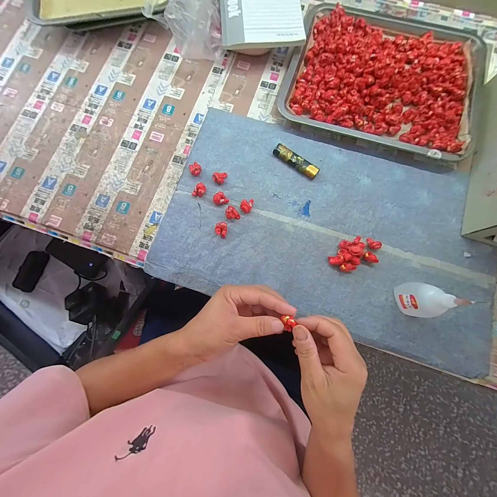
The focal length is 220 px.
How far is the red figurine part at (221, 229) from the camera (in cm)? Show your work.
Endpoints: (222, 221), (222, 238)
Actual size ≈ 2.6 cm
Apparent size = 238 − 221 = 17 px
Depth = focal length × actual size ÷ apparent size = 220 × 2.6 ÷ 17 = 33.6 cm
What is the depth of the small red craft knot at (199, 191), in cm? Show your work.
Endpoints: (199, 182), (199, 197)
Actual size ≈ 2.4 cm
Apparent size = 197 − 182 = 15 px
Depth = focal length × actual size ÷ apparent size = 220 × 2.4 ÷ 15 = 35.2 cm
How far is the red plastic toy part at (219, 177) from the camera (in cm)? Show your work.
Endpoints: (212, 176), (227, 176)
Actual size ≈ 2.5 cm
Apparent size = 227 − 212 = 15 px
Depth = focal length × actual size ÷ apparent size = 220 × 2.5 ÷ 15 = 36.7 cm
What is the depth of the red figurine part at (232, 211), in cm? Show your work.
Endpoints: (225, 214), (240, 214)
Actual size ≈ 2.3 cm
Apparent size = 240 − 225 = 15 px
Depth = focal length × actual size ÷ apparent size = 220 × 2.3 ÷ 15 = 33.7 cm
